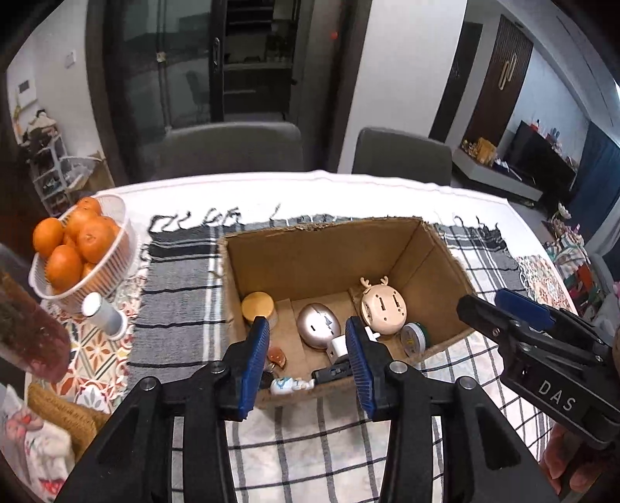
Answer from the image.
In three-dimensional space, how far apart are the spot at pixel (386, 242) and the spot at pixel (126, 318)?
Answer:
15.5 inches
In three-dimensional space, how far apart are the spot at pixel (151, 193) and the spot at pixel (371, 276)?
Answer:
20.6 inches
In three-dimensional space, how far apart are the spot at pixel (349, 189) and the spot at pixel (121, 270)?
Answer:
20.1 inches
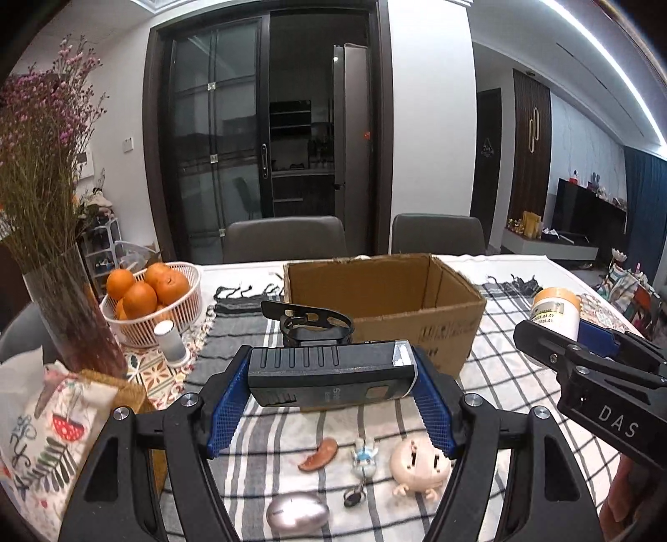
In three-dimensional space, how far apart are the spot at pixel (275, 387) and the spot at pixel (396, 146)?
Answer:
60.7 inches
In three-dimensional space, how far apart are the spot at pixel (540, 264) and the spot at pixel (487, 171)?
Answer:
103.4 inches
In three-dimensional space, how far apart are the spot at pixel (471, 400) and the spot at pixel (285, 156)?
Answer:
146.2 inches
